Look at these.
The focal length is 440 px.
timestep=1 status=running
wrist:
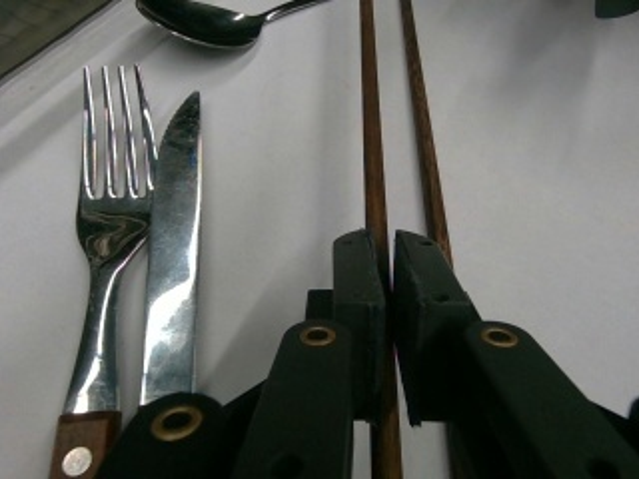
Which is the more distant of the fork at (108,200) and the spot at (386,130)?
the spot at (386,130)
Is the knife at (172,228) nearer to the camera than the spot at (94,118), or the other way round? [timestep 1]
the knife at (172,228)
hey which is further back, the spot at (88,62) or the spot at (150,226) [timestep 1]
the spot at (88,62)
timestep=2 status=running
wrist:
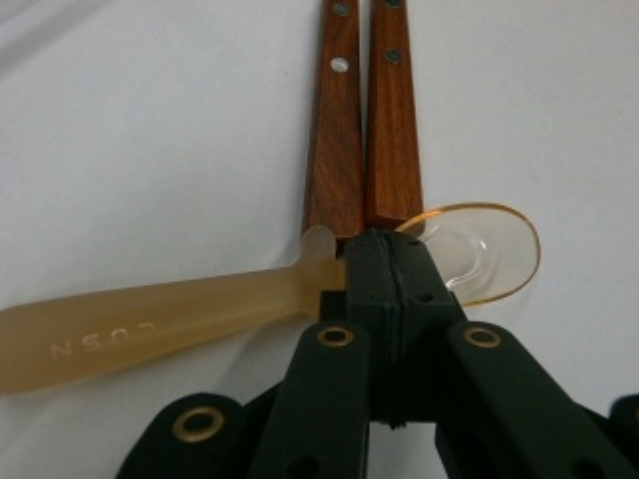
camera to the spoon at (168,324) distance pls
10.2 cm
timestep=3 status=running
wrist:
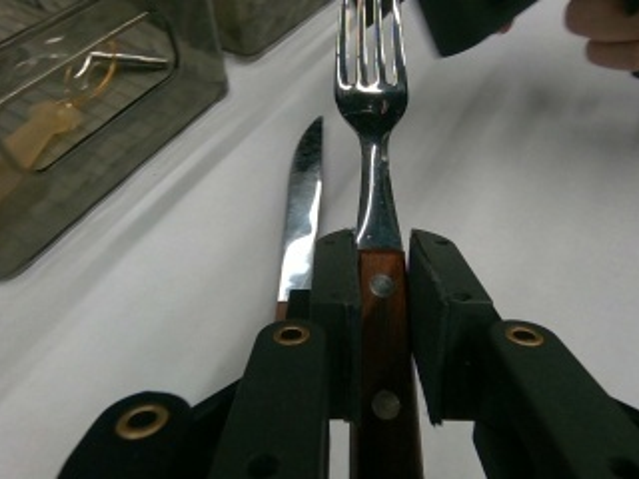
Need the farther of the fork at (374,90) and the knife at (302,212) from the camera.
the knife
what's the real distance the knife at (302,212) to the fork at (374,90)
7.9 cm
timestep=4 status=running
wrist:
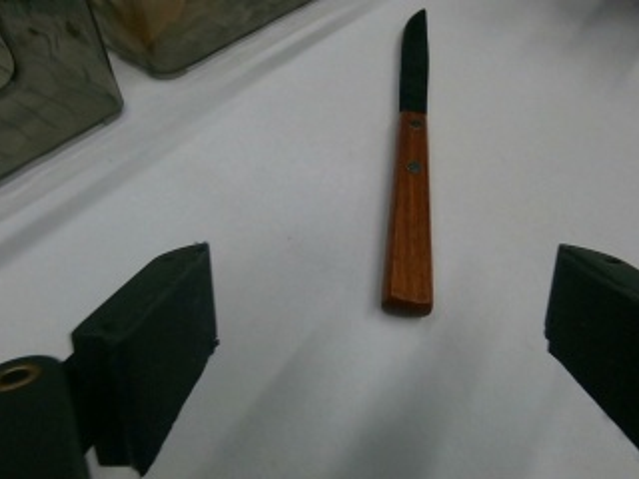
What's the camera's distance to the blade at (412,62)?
22.4 cm
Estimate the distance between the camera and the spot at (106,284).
14.4 cm
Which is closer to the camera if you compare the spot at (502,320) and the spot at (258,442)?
the spot at (258,442)
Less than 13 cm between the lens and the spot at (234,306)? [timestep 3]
no
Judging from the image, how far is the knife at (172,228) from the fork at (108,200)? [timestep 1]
2.3 cm
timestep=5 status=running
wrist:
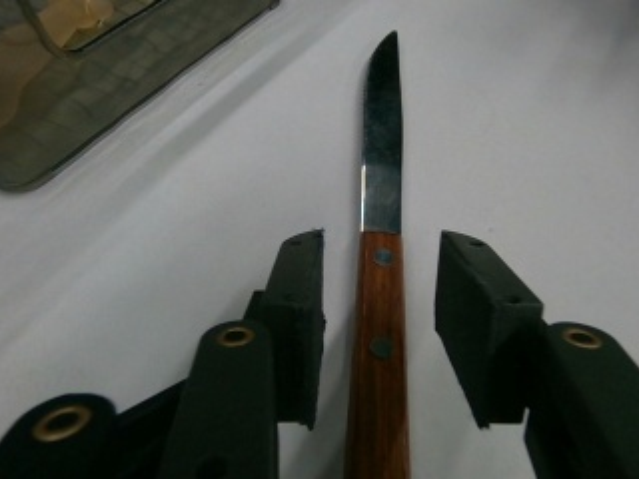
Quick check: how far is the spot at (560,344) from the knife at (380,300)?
6.2 cm
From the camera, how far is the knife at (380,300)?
12.2 cm
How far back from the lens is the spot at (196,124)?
16.6 cm
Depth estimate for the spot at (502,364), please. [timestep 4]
13.4 cm
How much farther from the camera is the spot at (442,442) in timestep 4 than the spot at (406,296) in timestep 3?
2.8 cm
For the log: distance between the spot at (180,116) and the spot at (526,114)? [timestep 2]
11.7 cm
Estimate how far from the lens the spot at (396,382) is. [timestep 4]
12.9 cm
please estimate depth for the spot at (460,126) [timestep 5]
17.1 cm
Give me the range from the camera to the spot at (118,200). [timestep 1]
13.9 cm
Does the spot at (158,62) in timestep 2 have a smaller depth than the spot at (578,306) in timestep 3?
yes
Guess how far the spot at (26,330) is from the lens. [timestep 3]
17.0 cm
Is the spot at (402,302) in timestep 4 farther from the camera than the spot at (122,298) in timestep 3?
no
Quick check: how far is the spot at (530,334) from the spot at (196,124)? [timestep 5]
13.9 cm
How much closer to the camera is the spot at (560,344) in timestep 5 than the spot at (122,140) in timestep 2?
6.8 cm
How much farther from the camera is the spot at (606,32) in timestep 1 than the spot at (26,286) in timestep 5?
8.5 cm
